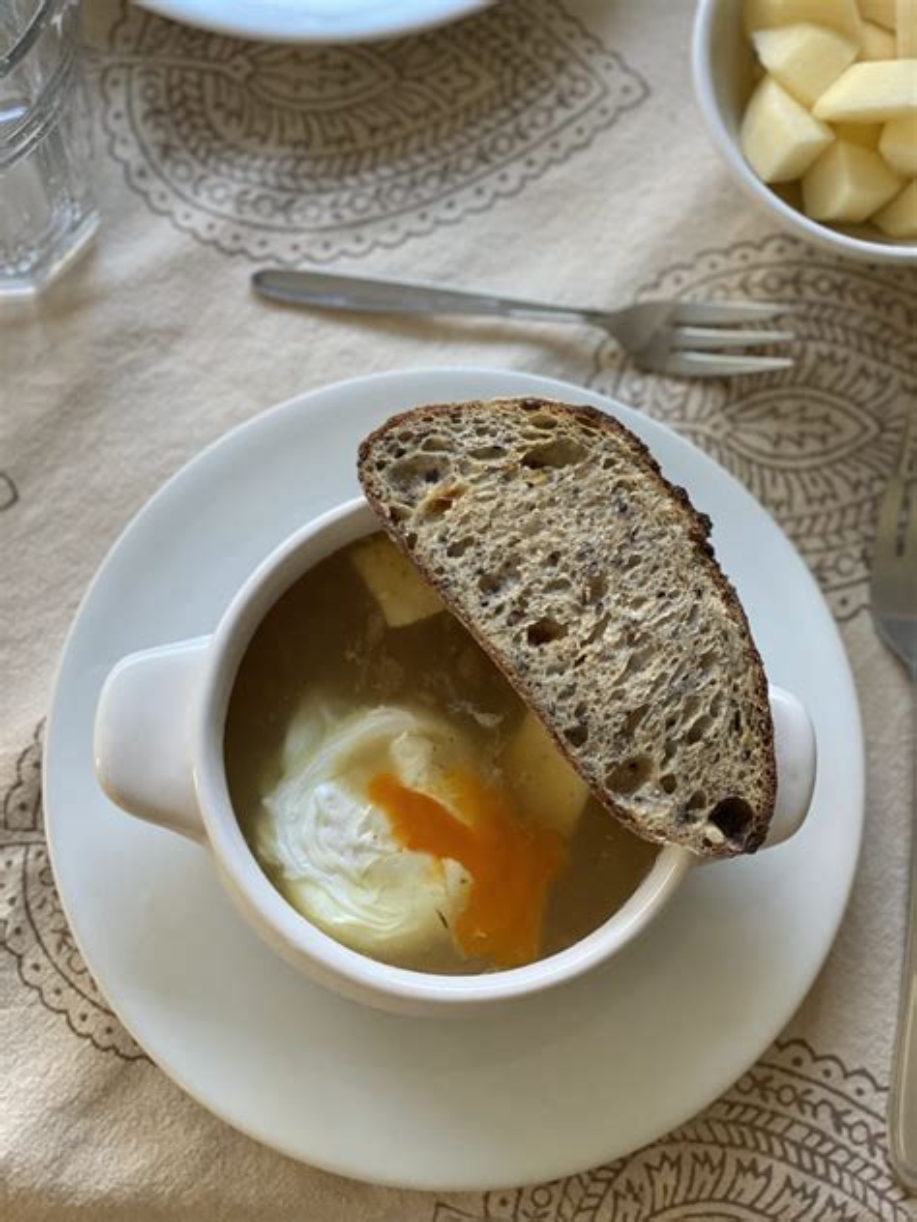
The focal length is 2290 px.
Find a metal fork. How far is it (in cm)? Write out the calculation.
Location: (631, 327)
Endpoints: (252, 281), (790, 339)
Size in pixels = √((790 − 252)² + (339 − 281)²) = 541 px
Physical size ≈ 15.8 cm
Depth = focal length × physical size ÷ size in pixels = 2290 × 15.8 ÷ 541 = 66.9 cm
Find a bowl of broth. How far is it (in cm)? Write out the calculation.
Location: (380, 787)
Endpoints: (159, 648), (623, 944)
Size in pixels = √((623 − 159)² + (944 − 648)²) = 550 px
Physical size ≈ 13.7 cm
Depth = focal length × physical size ÷ size in pixels = 2290 × 13.7 ÷ 550 = 57.0 cm
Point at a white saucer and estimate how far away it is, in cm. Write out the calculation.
Location: (434, 1066)
Endpoints: (80, 613), (736, 1077)
Size in pixels = √((736 − 80)² + (1077 − 613)²) = 804 px
Physical size ≈ 20.4 cm
Depth = focal length × physical size ÷ size in pixels = 2290 × 20.4 ÷ 804 = 58.1 cm
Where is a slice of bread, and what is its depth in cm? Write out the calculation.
Location: (591, 604)
Endpoints: (436, 407), (765, 832)
Size in pixels = √((765 − 436)² + (832 − 407)²) = 537 px
Physical size ≈ 13.1 cm
Depth = focal length × physical size ÷ size in pixels = 2290 × 13.1 ÷ 537 = 55.9 cm
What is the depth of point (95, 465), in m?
0.650
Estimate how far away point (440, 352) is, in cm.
67.1
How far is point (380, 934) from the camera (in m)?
0.562
